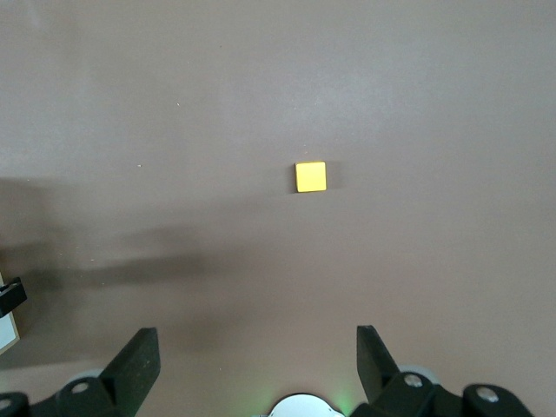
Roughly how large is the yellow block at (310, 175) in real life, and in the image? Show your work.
Real size ≈ 5.2 cm
Edge pixels: (310, 161), (311, 191)
Size in pixels = √((311 - 310)² + (191 - 161)²) = 30 px
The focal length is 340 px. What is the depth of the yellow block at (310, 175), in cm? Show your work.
Depth = focal length · real size / size in pixels = 340 · 5.2 / 30 = 58.9 cm
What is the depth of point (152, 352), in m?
0.144
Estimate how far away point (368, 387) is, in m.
0.126
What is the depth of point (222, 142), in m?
0.632
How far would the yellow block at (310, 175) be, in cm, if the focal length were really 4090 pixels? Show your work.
Depth = focal length · real size / size in pixels = 4090 · 5.2 / 30 = 708.9 cm
